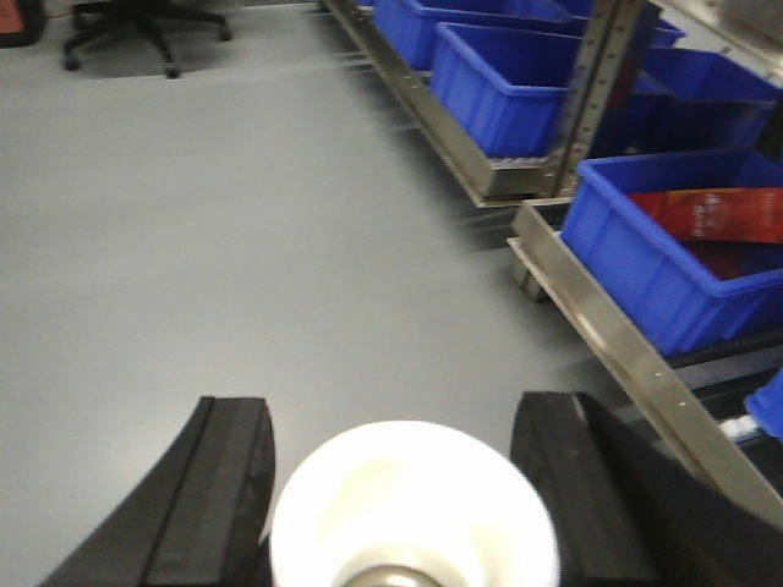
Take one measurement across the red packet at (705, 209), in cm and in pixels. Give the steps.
Real size ≈ 10.1 cm
Edges: (705, 188), (705, 240)
Size in pixels = 240 - 188 = 52 px
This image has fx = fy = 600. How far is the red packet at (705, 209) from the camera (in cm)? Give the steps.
Distance = focal length * real size / size in pixels = 600 * 10.1 / 52 = 116.5 cm
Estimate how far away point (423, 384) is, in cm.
133.7
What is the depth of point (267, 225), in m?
1.720
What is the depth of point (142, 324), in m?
1.408
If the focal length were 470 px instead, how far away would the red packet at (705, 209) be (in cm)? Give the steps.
Distance = focal length * real size / size in pixels = 470 * 10.1 / 52 = 91.3 cm
